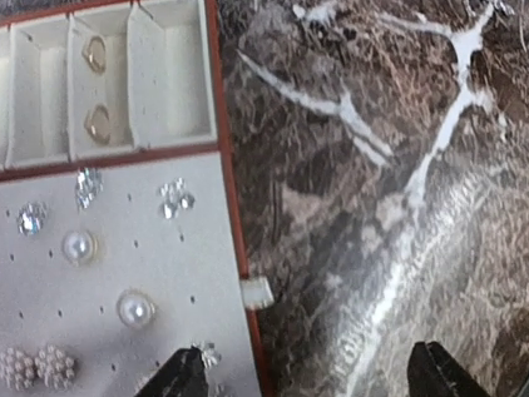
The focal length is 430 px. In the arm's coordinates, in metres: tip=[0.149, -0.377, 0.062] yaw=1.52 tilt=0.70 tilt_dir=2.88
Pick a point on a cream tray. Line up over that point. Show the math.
Cream tray: at (29, 262)
Going straight down, the gripper lands at: (282, 331)
Offset right in the picture ≈ -0.082 m
Offset up in the picture ≈ 0.022 m
Picture right, in the arm's axes = (cos(yaw), sin(yaw)) = (cos(1.52), sin(1.52)) = (0.051, 0.999)
Picture up, in the arm's axes = (-sin(yaw), cos(yaw)) = (-0.999, 0.051)
Move = offset right · picture right + offset up · picture up = -0.082 · (0.051, 0.999) + 0.022 · (-0.999, 0.051) = (-0.026, -0.081) m
New position = tip + move = (0.149, -0.377) + (-0.026, -0.081) = (0.123, -0.458) m
Length of the move = √((-0.026)² + (-0.081)²) = 0.085 m
Lined up to begin with (within 0.02 m)? 0.085 ≥ 0.02, so no
